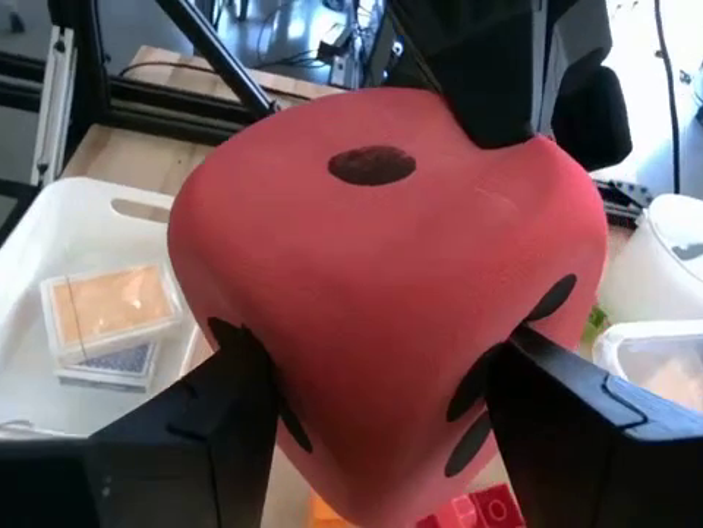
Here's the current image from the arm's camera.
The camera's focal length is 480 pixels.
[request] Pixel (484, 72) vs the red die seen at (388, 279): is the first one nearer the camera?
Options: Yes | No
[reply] No
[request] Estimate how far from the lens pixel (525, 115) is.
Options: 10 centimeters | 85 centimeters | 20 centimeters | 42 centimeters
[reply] 10 centimeters
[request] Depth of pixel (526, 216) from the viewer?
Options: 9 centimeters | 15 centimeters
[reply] 9 centimeters
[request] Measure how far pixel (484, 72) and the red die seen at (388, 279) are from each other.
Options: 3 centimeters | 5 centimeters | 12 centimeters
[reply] 5 centimeters
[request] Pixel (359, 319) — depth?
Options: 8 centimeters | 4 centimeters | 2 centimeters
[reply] 8 centimeters
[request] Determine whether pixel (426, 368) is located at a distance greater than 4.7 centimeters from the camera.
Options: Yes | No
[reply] Yes
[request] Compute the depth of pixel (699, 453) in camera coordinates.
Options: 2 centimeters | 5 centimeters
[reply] 5 centimeters
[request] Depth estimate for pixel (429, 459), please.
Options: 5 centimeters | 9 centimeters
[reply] 9 centimeters
